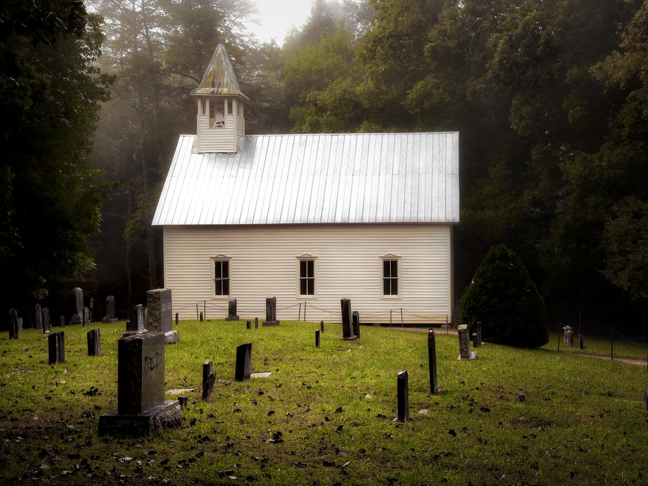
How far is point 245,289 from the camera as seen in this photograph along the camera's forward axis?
23727 millimetres

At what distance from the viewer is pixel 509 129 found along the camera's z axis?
33764 mm

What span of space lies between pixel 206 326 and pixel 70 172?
26.1 ft

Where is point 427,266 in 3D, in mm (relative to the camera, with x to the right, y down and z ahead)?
(4114, 955, 22982)

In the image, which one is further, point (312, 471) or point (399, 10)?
point (399, 10)

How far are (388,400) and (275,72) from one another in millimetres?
44849

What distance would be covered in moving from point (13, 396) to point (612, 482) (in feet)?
29.5

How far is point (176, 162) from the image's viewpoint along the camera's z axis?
25798 mm

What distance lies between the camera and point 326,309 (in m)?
23.4

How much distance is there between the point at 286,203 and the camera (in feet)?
78.2

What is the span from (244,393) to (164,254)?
15084 millimetres

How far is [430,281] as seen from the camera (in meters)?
23.0

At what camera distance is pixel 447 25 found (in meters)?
31.6

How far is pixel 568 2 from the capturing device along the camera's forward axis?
27.9 m

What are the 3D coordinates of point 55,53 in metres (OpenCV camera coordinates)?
(-10.34, -7.29, 22.45)

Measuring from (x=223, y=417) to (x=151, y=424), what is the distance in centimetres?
124

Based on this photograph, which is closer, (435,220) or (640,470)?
(640,470)

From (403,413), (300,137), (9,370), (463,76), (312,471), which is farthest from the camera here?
(463,76)

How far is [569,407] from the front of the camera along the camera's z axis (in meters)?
9.95

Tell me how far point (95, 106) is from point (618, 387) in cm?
2150

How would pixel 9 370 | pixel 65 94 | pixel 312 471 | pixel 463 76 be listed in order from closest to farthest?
pixel 312 471
pixel 9 370
pixel 65 94
pixel 463 76

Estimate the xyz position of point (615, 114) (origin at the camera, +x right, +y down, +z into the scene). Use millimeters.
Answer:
(13583, -5979, 26750)

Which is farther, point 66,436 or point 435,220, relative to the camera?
point 435,220
